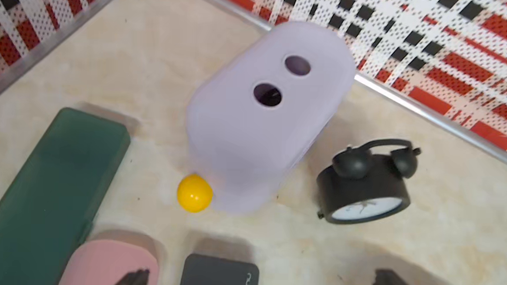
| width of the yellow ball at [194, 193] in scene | 3.0 cm |
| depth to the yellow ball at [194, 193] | 24.6 cm |
